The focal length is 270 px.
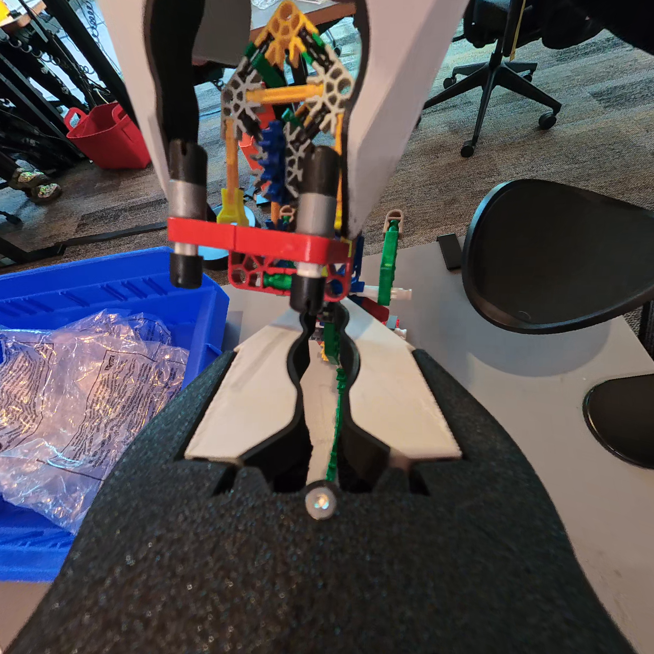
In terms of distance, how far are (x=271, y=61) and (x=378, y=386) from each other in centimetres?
10.3

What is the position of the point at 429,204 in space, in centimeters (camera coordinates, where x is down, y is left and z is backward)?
(-56.5, -47.1, -126.6)

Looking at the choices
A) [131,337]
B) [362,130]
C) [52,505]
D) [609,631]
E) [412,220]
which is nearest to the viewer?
[609,631]

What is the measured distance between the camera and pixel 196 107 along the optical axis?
0.257 ft

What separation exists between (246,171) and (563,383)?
6.259 feet

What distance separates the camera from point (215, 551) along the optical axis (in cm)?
4.5

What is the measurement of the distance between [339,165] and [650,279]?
0.184m

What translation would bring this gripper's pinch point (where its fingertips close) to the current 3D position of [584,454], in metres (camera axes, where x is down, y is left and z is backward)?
(0.106, -0.183, -0.043)

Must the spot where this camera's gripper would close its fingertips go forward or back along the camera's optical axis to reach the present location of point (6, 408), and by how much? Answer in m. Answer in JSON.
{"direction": "forward", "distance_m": 0.087}

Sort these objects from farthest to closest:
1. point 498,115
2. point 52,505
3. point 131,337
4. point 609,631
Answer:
point 498,115 > point 131,337 > point 52,505 > point 609,631

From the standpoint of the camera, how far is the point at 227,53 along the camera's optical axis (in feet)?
0.306

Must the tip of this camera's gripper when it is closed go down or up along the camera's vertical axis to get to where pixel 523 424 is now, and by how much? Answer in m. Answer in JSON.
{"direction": "down", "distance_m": 0.090}

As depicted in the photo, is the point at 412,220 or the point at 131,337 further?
the point at 412,220

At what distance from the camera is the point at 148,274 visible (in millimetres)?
250

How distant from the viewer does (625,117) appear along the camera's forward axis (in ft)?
4.140

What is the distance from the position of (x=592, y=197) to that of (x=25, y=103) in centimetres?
305.9

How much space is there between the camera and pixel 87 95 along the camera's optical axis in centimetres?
200.5

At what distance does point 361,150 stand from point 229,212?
0.163 ft

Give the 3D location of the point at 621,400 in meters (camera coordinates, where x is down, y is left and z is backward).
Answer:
(0.053, -0.214, -0.199)

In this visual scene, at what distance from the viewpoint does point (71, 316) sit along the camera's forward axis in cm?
30.4

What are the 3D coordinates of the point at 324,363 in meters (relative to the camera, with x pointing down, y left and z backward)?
(0.035, 0.002, -0.264)

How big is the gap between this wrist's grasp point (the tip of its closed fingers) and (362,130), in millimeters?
95

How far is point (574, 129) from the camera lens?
1293 mm

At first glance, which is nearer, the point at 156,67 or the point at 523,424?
the point at 156,67

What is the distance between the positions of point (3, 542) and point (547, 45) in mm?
1773

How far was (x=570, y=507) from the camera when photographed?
18.4 centimetres

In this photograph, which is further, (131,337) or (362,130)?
(131,337)
